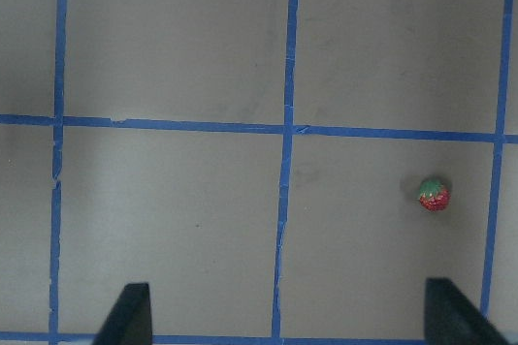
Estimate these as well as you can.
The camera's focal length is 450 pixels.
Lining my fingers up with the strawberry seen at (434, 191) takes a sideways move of 17.6 centimetres right.
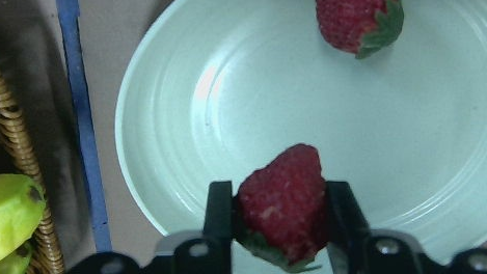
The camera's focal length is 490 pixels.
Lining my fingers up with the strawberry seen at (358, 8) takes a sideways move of 2.9 centimetres right.
